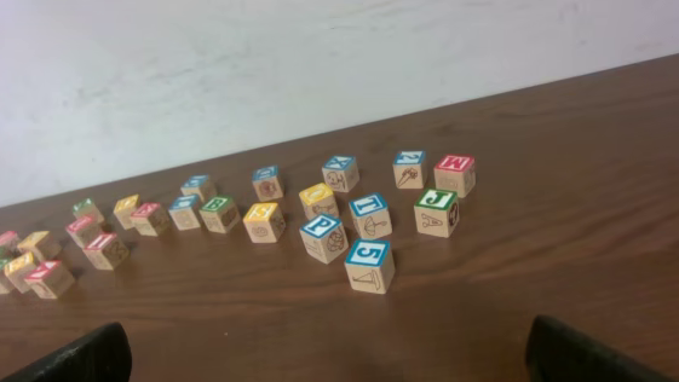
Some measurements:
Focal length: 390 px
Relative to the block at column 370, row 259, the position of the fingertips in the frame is lower.
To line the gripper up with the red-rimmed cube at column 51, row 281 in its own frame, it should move 28.9 cm left and 16.6 cm down.
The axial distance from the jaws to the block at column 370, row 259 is 19.0 cm.
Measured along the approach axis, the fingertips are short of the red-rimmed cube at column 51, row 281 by 27.4 cm.
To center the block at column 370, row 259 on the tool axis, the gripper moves 3.7 cm right and 8.6 cm down.
